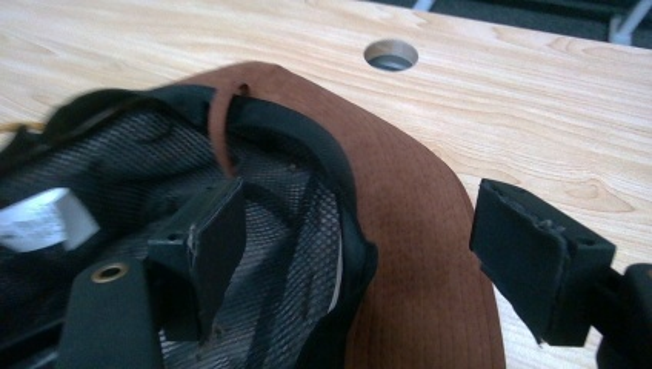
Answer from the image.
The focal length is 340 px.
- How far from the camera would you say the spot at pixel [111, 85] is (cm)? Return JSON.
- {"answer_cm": 30.6}
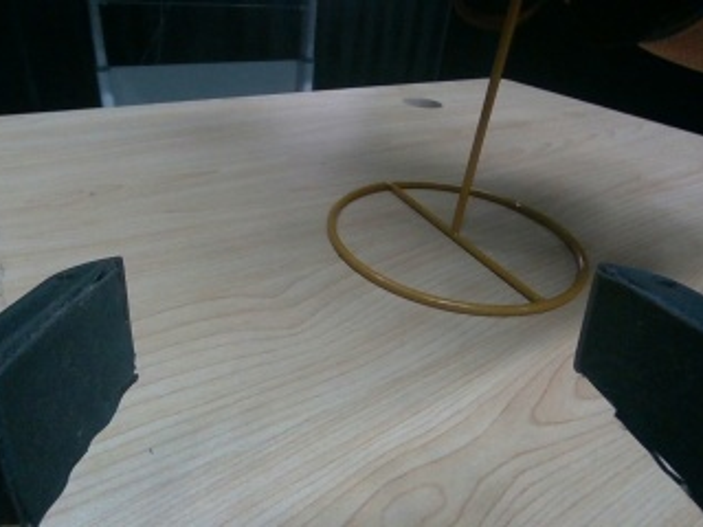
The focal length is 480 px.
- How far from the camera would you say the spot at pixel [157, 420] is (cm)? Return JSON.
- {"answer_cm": 17.0}
